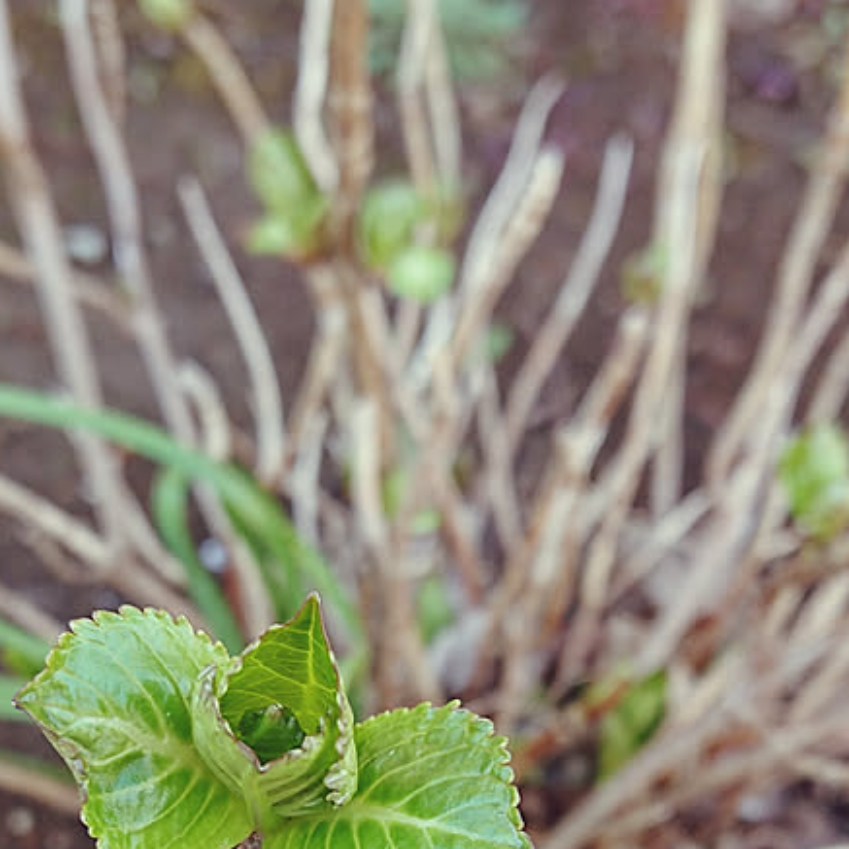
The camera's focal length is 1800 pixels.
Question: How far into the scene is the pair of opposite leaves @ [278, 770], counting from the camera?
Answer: 27 centimeters or so.

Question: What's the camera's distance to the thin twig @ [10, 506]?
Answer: The depth is 45 centimeters.

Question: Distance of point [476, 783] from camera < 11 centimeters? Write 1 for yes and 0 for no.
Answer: 0

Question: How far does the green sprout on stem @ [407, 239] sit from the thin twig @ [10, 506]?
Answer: It's about 13 centimeters.

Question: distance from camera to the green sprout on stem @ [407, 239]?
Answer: I'd estimate 38 centimeters.

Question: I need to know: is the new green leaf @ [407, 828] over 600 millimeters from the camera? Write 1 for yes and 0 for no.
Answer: 0

